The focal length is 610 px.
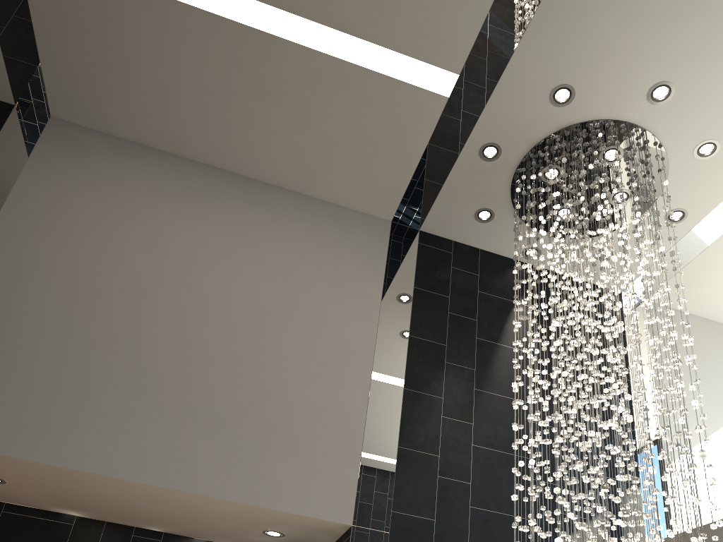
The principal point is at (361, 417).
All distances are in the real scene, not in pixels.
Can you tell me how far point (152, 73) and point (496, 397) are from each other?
3.95 metres

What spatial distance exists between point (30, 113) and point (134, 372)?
2.71m

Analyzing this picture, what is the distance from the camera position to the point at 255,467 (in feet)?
15.1

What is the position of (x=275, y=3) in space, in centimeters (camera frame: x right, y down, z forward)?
(-62, -295, 434)

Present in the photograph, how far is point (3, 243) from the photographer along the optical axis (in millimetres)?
4779

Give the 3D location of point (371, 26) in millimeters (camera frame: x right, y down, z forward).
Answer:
(69, -2826, 4401)

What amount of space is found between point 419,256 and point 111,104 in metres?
3.02

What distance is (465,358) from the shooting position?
560cm

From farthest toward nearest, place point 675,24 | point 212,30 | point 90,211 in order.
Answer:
1. point 90,211
2. point 212,30
3. point 675,24

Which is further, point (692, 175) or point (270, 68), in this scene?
point (692, 175)

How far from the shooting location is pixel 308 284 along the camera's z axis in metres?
5.45

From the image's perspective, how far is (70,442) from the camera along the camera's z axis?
4.29 m

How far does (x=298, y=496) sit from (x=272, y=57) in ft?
11.1

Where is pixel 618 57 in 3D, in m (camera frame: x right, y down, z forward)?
(1.85, -2.60, 4.39)

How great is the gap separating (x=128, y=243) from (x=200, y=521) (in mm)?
2399

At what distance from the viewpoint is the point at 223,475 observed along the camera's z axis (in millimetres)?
4503

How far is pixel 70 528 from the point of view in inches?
207

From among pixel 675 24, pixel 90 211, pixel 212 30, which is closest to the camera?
pixel 675 24

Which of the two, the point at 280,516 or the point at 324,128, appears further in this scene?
the point at 324,128

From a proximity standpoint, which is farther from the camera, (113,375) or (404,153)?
(404,153)

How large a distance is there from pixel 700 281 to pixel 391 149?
3515mm

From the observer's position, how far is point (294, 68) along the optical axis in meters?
4.75

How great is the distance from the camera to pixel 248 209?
18.4ft
